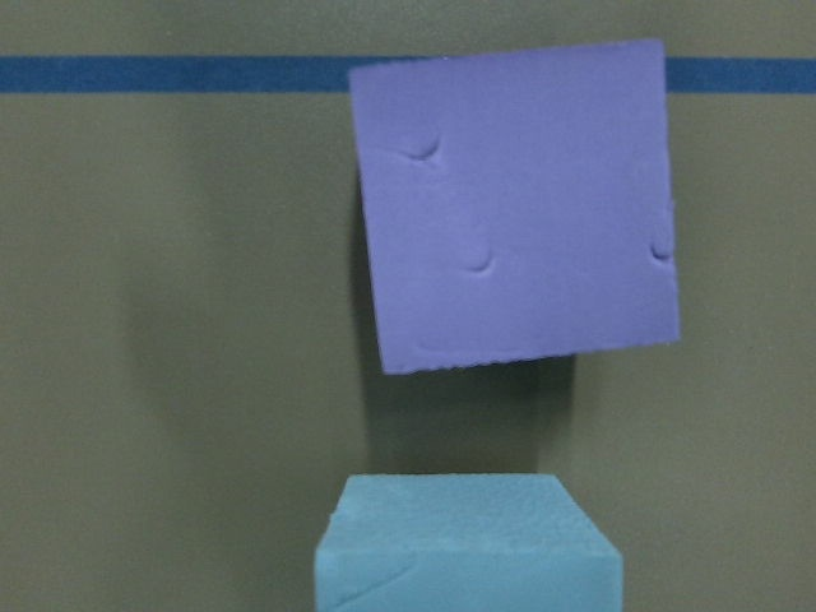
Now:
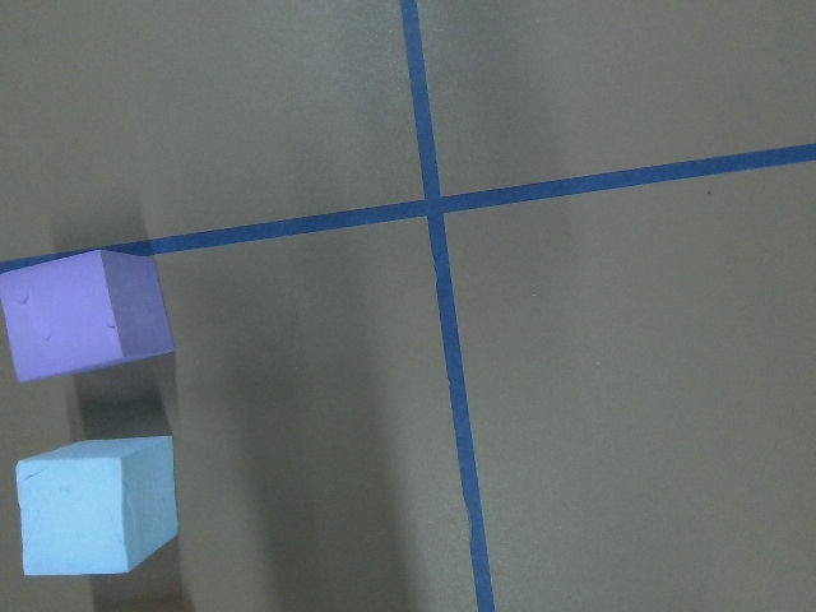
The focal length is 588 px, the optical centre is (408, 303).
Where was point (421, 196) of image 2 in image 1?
out of view
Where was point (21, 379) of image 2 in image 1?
[389, 364]
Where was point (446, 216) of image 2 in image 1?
out of view
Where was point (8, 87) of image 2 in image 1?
out of view
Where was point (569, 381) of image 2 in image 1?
out of view
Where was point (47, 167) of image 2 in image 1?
out of view
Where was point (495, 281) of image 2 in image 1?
out of view
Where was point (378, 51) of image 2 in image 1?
out of view
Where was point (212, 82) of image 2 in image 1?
out of view
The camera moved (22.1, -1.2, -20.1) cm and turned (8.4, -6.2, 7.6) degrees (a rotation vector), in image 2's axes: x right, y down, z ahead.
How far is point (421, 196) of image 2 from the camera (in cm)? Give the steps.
Same point in image 1: out of view, so can't triangulate
Depth ≈ 36.6 cm
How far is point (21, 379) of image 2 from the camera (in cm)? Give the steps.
Same point in image 1: (389, 364)
Lens distortion: small
With the camera's turn undone = (389, 364) rotated by (-8.4, 6.2, -7.6) degrees = (467, 451)
Disparity in x = 467 - 21 = 446 px
Pixels from centre = 467 - 408 = 59 px
Depth = (focal length × move right - pixels from centre × move ahead) / disparity = (588 × 22.1 - 59 × (-20.1)) / 446 = (12994.8 - (-1185.9)) / 446 = 14180.7 / 446 = 31.8 cm
